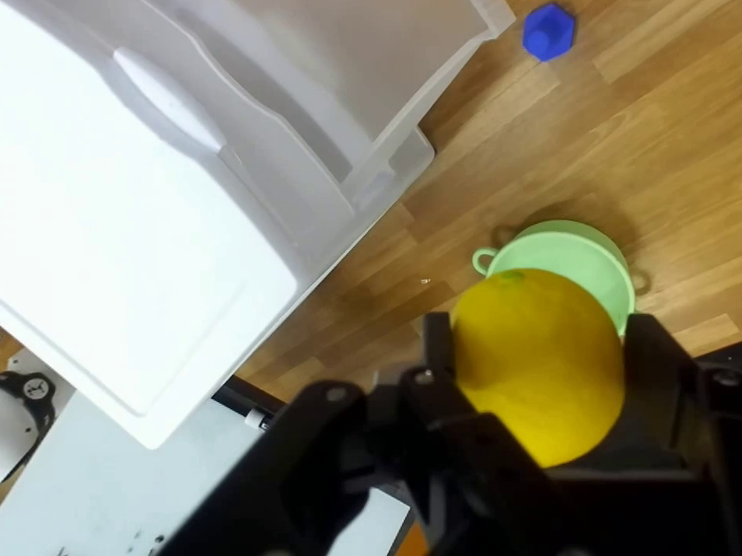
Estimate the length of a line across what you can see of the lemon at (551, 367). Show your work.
Real span ≈ 5.7 cm
Edges: (466, 292), (613, 422)
Span in pixels = √((613 − 466)² + (422 − 292)²) = 196 px
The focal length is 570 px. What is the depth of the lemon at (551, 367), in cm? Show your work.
Depth = focal length × real span ÷ span in pixels = 570 × 5.7 ÷ 196 = 16.6 cm
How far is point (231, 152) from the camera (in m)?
0.356
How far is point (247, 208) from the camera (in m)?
0.352
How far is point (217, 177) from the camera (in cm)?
34.6
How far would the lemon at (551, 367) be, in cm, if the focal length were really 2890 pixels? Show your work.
Depth = focal length × real span ÷ span in pixels = 2890 × 5.7 ÷ 196 = 84.0 cm
